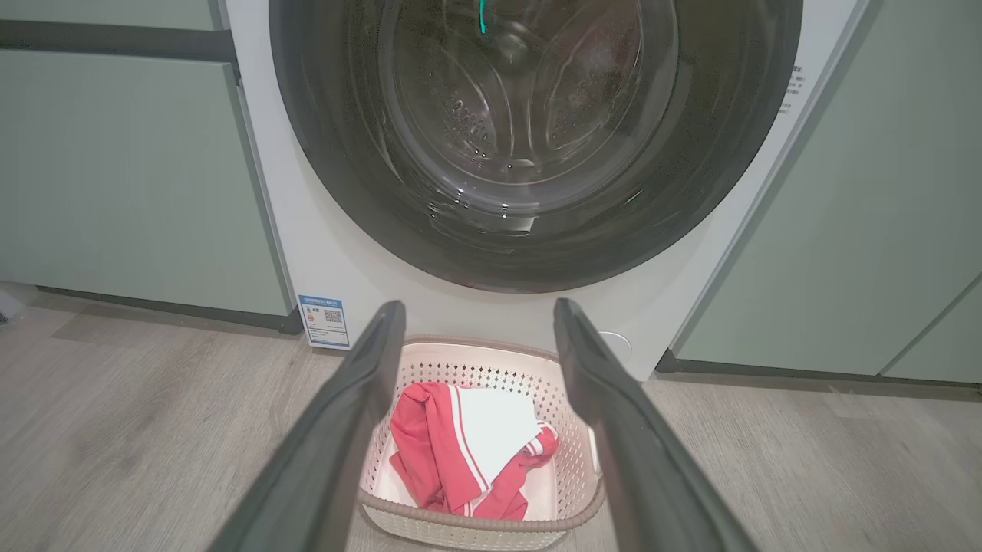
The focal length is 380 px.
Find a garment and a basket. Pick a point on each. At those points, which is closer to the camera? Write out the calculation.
Garment: at (472, 438), depth ~ 49.3 cm
Basket: at (469, 363), depth ~ 57.5 cm
Depths: 49.3 < 57.5
Closer to the camera: garment
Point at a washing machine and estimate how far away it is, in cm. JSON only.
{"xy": [523, 148], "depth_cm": 46.7}
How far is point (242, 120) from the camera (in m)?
0.446
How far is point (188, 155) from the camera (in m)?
0.474
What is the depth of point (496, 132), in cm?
46.0
